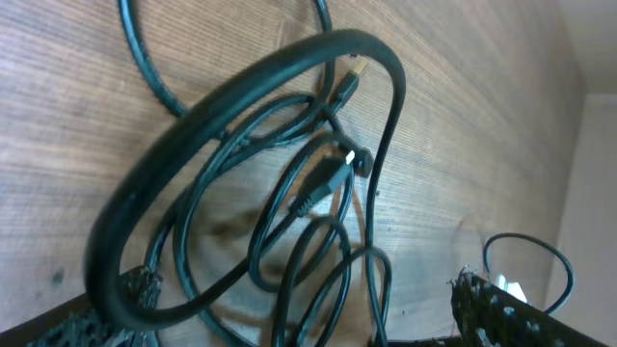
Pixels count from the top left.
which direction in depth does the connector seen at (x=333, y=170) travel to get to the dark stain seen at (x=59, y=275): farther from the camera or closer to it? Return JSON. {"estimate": "closer"}
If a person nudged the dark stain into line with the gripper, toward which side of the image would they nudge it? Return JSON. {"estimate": "right"}
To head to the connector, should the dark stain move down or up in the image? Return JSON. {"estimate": "up"}
